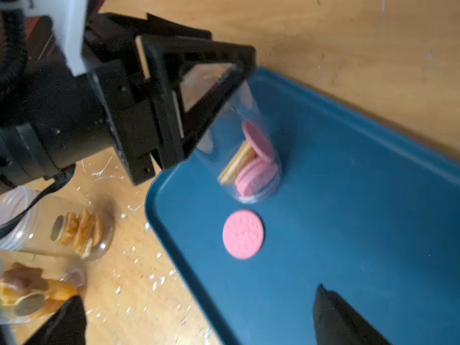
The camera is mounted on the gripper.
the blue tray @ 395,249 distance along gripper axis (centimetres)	9.2
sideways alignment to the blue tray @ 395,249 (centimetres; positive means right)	+14.6
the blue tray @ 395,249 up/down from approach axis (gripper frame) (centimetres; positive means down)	+6.5
